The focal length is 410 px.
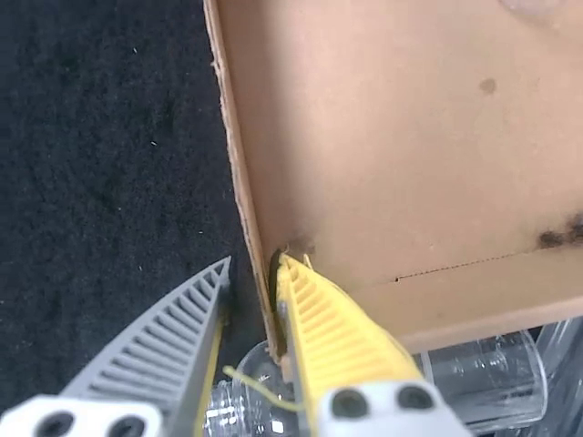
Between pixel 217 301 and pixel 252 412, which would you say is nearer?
pixel 217 301

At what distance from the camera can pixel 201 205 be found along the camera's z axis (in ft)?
0.52

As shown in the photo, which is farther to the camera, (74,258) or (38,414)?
(74,258)

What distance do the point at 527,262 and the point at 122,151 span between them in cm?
15.7

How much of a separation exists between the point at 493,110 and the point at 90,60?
154mm

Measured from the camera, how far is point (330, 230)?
6.00 inches

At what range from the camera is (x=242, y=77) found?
0.500 ft

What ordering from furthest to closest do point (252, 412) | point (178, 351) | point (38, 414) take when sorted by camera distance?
point (252, 412) > point (178, 351) > point (38, 414)

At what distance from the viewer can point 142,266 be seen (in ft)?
0.52

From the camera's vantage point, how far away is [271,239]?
0.497 ft

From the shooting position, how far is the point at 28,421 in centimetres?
7.0

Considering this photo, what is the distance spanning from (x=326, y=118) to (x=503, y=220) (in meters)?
0.08

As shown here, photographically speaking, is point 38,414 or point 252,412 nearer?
point 38,414

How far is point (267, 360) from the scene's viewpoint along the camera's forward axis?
14.8 centimetres

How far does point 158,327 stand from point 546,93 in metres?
0.17

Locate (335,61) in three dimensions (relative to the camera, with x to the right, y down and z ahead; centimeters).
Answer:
(2.0, -5.6, 15.4)

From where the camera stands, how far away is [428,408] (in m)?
0.08

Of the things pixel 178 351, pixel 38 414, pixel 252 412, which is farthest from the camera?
pixel 252 412

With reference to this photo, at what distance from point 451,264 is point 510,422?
0.208 ft

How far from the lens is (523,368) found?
0.16m

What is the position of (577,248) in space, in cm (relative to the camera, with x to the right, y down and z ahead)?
(11.1, 1.3, 15.5)

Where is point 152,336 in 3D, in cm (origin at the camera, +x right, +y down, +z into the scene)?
(-3.0, 2.9, 9.6)

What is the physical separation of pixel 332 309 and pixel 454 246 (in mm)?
73
